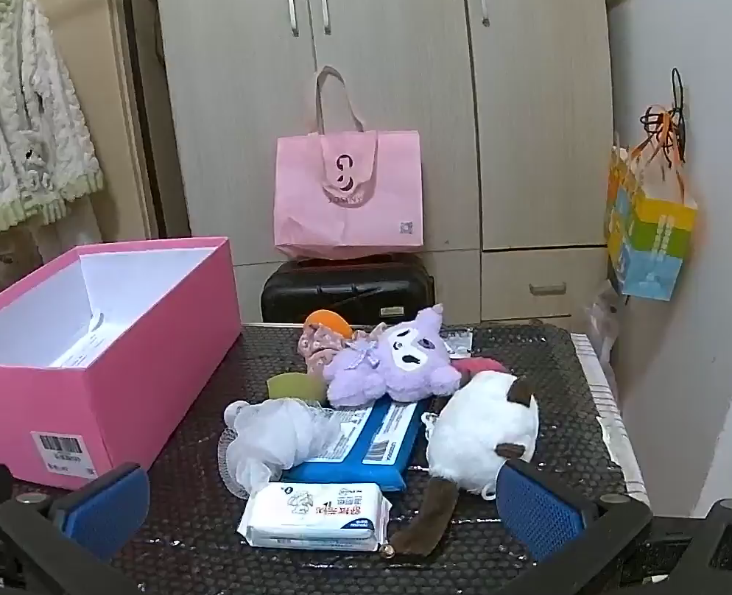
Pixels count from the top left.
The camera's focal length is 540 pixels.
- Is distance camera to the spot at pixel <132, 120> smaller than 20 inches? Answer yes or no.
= No.
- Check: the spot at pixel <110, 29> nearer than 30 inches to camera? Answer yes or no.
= No.
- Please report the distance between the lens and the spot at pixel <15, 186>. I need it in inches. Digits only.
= 41
